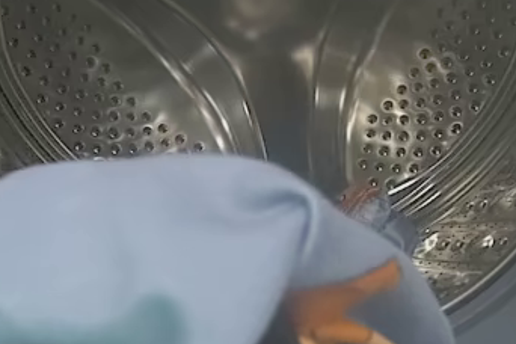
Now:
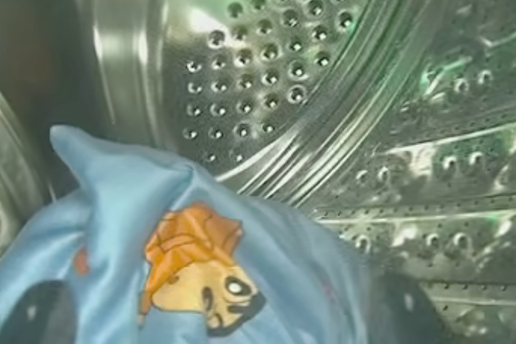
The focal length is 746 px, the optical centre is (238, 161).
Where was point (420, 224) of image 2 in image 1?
[504, 235]
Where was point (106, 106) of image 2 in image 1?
[314, 133]
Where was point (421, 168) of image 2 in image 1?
[511, 202]
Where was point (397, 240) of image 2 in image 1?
[488, 245]
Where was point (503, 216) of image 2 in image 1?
out of view
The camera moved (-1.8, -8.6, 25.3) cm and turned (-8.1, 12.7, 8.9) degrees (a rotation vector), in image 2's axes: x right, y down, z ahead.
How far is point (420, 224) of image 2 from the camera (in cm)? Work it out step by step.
In image 1: (504, 235)
Lens distortion: small
Corrected for the turn = (504, 235) rotated by (8.1, -12.7, -8.9) degrees = (329, 101)
Parallax in y = 101 − 224 = -123 px
Pixels from centre = 101 − 161 = -60 px
Depth = (focal length × move down − pixels from centre × move ahead) / parallax = (746 × (-8.6) − (-60) × 25.3) / (-123) = (-6415.6 − (-1518)) / (-123) = -4897.6 / (-123) = 39.8 cm
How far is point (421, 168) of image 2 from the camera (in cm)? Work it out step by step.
In image 1: (511, 202)
Lens distortion: small
Corrected for the turn = (511, 202) rotated by (8.1, -12.7, -8.9) degrees = (331, 69)
Parallax in y = 69 − 168 = -99 px
Pixels from centre = 69 − 161 = -92 px
Depth = (focal length × move down − pixels from centre × move ahead) / parallax = (746 × (-8.6) − (-92) × 25.3) / (-99) = (-6415.6 − (-2327.6)) / (-99) = -4088 / (-99) = 41.3 cm
